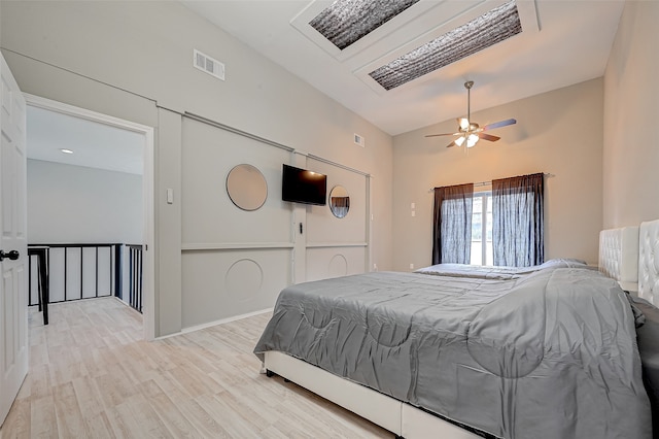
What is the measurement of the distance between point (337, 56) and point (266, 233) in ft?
8.43

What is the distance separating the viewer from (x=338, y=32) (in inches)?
124

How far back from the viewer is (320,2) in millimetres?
2713

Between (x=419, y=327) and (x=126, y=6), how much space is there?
3661 mm

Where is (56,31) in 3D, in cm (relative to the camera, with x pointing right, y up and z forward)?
(-222, 152, 215)

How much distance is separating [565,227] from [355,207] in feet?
11.3

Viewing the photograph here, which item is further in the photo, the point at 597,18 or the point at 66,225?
the point at 66,225

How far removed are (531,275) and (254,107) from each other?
3.48 m

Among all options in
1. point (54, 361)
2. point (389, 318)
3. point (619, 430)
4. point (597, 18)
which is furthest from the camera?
point (597, 18)

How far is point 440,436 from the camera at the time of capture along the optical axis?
1187 mm

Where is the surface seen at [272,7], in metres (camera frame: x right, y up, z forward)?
(-0.62, 2.28, 2.87)

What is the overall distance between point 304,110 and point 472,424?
4.16 m

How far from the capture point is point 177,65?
285 cm

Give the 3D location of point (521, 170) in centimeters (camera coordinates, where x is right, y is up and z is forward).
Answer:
(335, 85, 464)

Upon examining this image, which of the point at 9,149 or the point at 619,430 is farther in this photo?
the point at 9,149

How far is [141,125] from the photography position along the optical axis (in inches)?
102

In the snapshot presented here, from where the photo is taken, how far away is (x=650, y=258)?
170 centimetres

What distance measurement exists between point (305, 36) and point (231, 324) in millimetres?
3571

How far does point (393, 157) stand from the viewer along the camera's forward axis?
6.33 meters

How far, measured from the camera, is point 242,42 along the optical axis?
343 centimetres

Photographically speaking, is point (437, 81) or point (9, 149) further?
point (437, 81)

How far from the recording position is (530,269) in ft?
11.9

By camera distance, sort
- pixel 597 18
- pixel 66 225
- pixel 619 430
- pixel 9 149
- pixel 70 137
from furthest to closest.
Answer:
pixel 66 225 > pixel 70 137 > pixel 597 18 > pixel 9 149 > pixel 619 430
